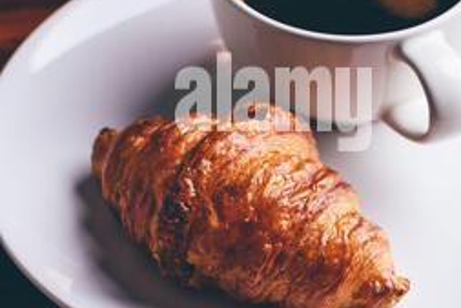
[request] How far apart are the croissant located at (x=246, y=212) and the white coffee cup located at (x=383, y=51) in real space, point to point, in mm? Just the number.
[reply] 62
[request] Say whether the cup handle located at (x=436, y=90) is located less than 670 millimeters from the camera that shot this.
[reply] Yes.
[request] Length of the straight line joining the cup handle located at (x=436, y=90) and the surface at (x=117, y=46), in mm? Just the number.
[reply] 119
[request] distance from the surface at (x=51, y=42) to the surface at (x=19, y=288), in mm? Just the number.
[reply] 86
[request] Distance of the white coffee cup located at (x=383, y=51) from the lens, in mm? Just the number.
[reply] 513
